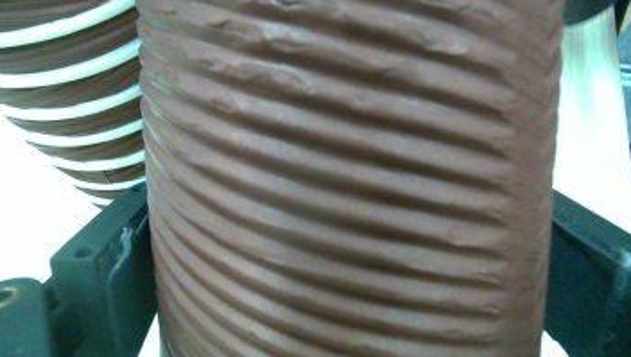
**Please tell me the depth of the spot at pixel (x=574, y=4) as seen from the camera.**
0.092 m

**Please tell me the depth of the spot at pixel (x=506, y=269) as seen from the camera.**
0.058 m

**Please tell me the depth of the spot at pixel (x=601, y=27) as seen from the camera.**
0.255 m

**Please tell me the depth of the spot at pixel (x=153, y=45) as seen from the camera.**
0.060 m

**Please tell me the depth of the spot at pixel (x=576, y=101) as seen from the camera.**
0.216 m

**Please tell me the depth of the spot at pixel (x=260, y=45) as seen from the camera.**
0.050 m

